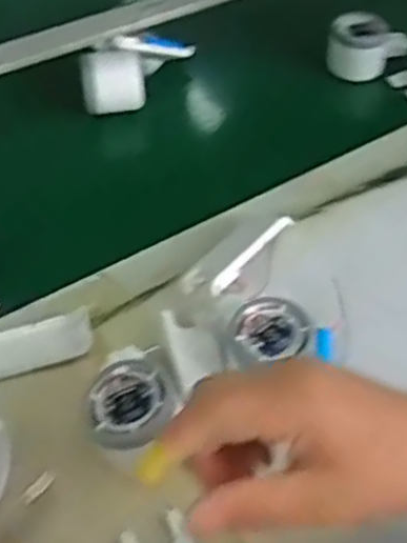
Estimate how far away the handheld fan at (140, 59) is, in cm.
76.6
